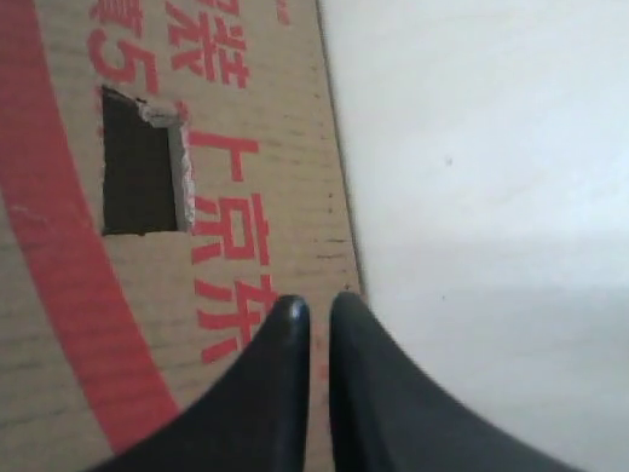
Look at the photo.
10 centimetres: is the spot at pixel [232, 260] farther than that from the camera? (Y/N)
Answer:
Y
What distance separates the spot at pixel [488, 241] from the camera? Spell it out.
Answer:
twenty-two centimetres
Guess how far the spot at pixel [109, 415] is from the lens. Spell it out.
Answer:
seventeen centimetres
Estimate the camera's range to the spot at pixel [34, 361]. Spell it out.
Answer:
sixteen centimetres
Camera distance of the spot at pixel [17, 153]? Spell it out.
Answer:
sixteen centimetres
What distance separates the spot at pixel [434, 35] from the camera? Spell it out.
Answer:
twenty-four centimetres
